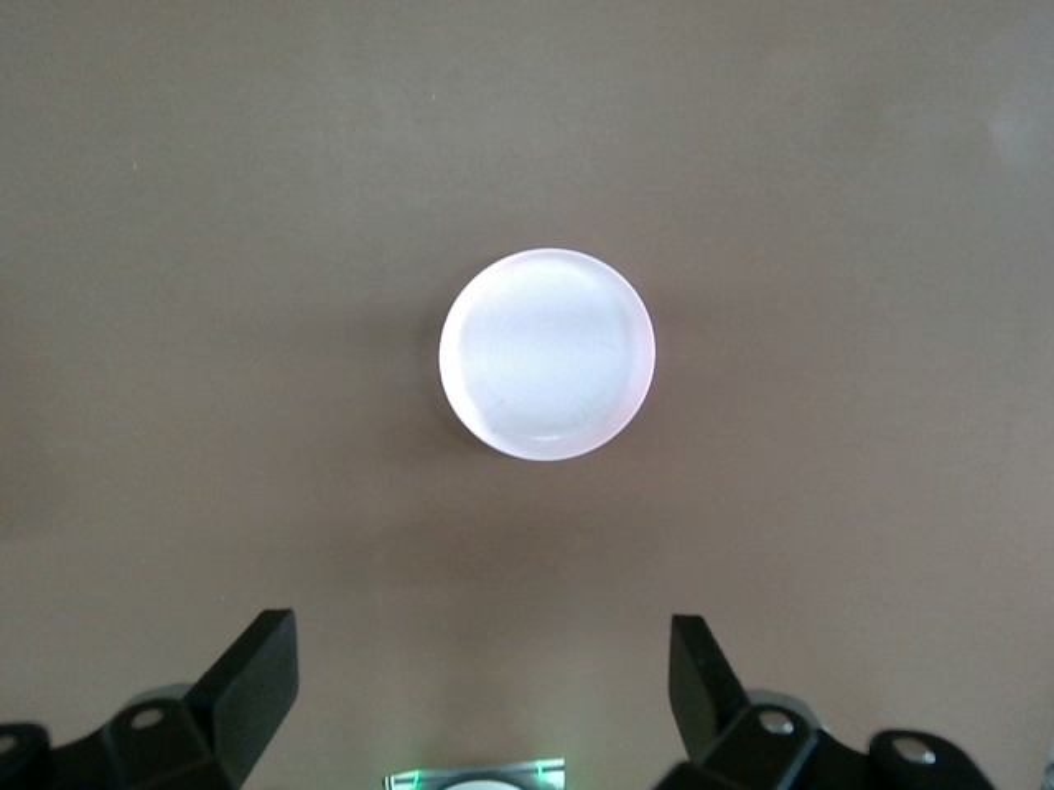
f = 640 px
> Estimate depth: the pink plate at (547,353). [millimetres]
It's 561 millimetres away.
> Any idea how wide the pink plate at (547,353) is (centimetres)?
I'd estimate 18.7 centimetres.
